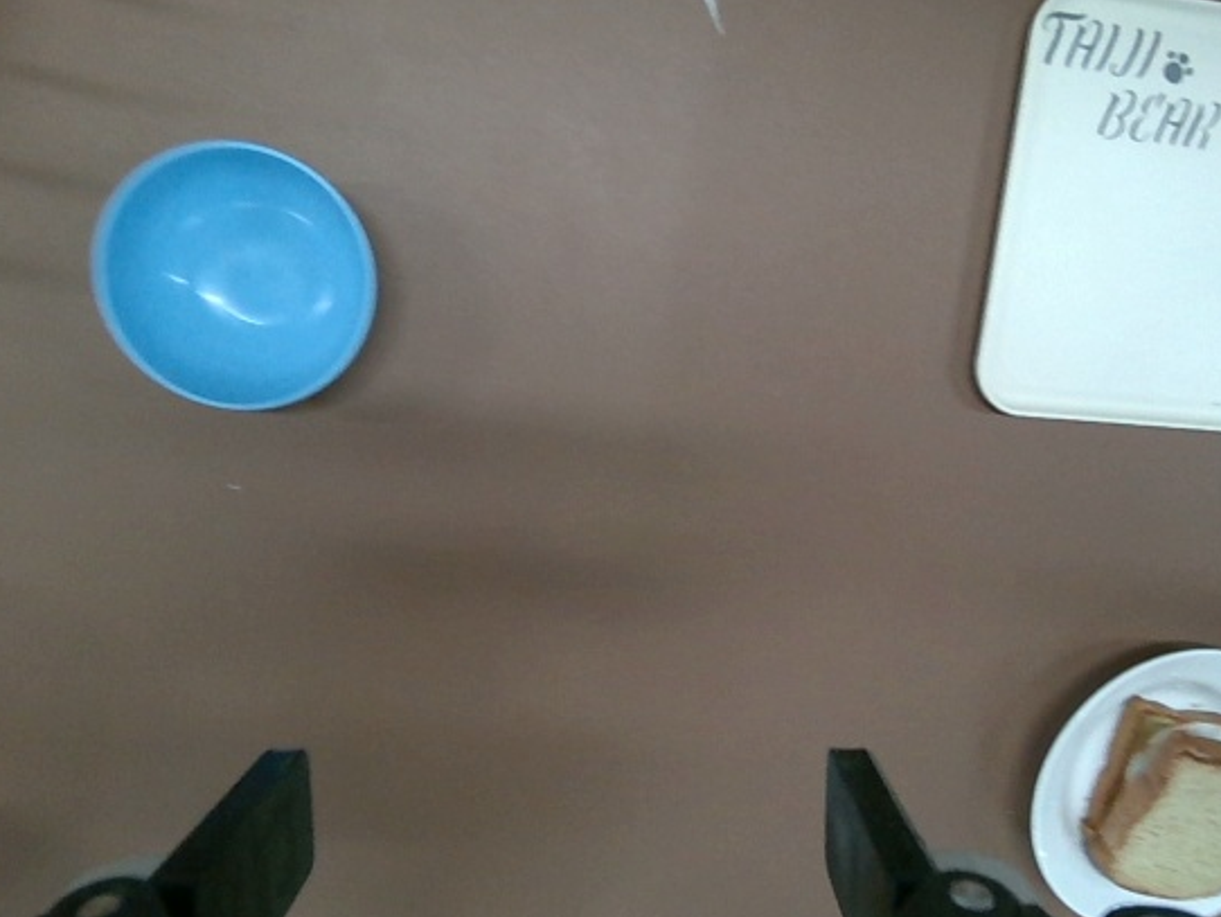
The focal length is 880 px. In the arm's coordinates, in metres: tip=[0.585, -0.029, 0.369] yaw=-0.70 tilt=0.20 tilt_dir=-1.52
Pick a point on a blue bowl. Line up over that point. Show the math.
Blue bowl: pixel (237, 276)
Spot straight below the gripper: (526, 404)
Gap right in the image ≈ -0.154 m
Gap up in the image ≈ 0.080 m
Image right, in the arm's axes = (cos(yaw), sin(yaw)) = (cos(-0.70), sin(-0.70)) = (0.765, -0.644)
Image up, in the arm's axes = (-sin(yaw), cos(yaw)) = (0.644, 0.765)
Move = gap right × image right + gap up × image up = -0.154 × (0.765, -0.644) + 0.080 × (0.644, 0.765) = (-0.066, 0.160) m
Target = tip + move = (0.585, -0.029) + (-0.066, 0.160) = (0.519, 0.131) m
Distance to move = √((-0.066)² + 0.160²) = 0.173 m
Lined up to begin with (within 0.02 m)? 0.173 ≥ 0.02, so no
